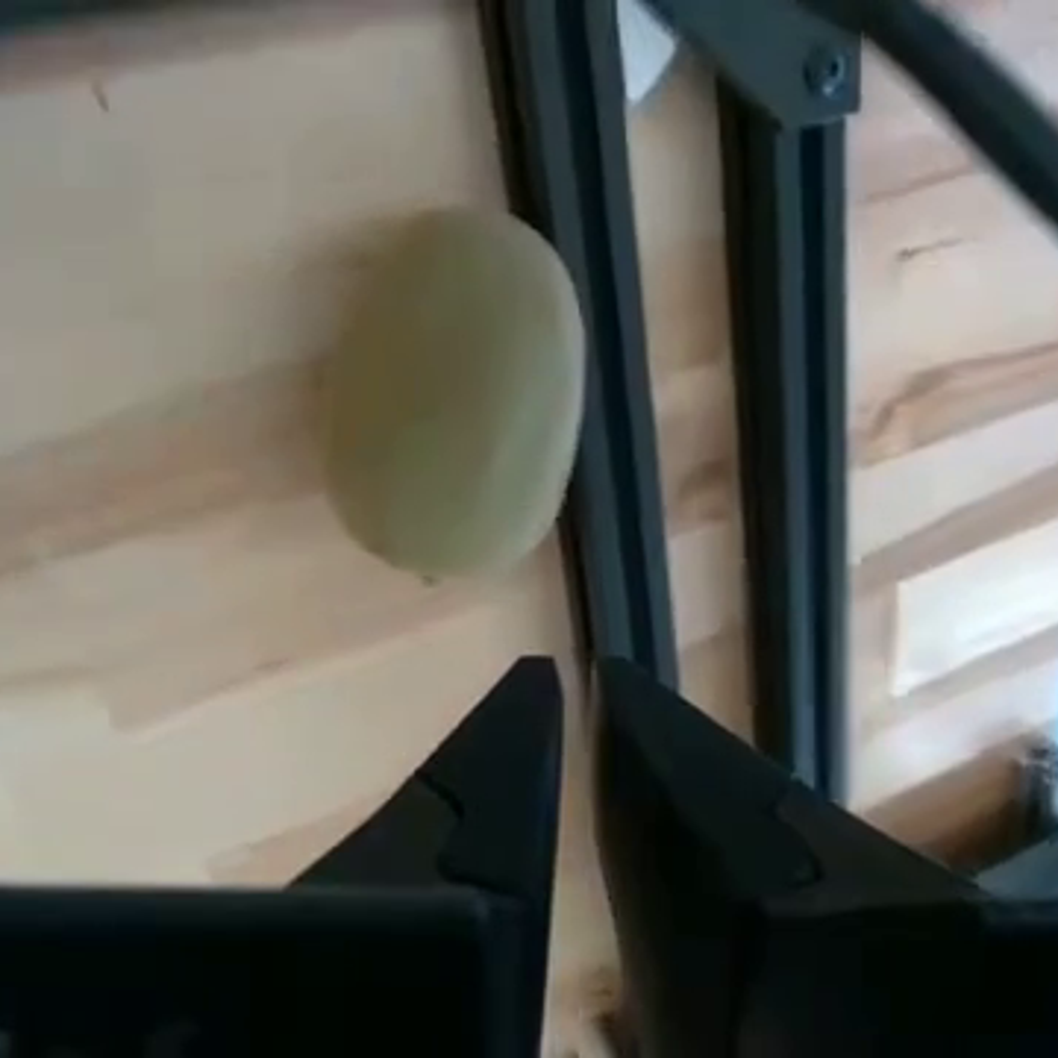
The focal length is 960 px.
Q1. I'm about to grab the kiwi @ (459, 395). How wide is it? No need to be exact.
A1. approximately 0.06 m

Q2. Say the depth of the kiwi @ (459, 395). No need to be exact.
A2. approximately 0.19 m

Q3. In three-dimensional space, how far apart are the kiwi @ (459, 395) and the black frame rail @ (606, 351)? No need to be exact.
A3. approximately 0.05 m

